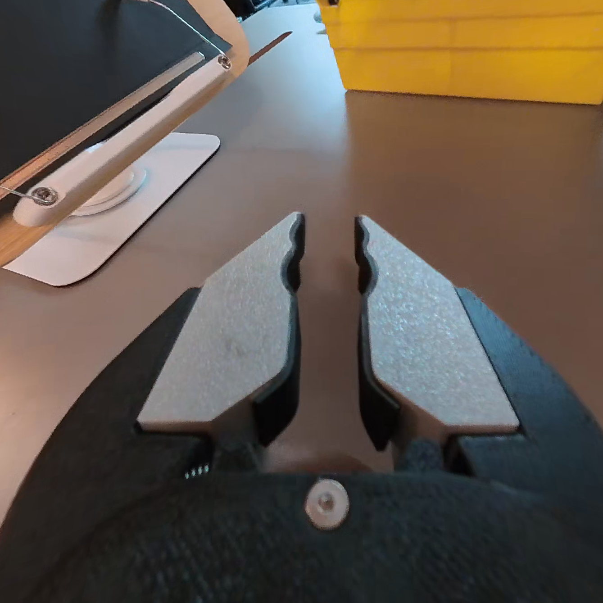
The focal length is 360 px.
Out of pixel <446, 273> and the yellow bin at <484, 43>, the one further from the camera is the yellow bin at <484, 43>.
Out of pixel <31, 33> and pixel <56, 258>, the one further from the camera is pixel <56, 258>.
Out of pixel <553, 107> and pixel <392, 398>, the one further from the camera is pixel <553, 107>.
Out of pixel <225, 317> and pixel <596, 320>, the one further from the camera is pixel <596, 320>.
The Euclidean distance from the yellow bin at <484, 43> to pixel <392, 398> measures 353 mm.
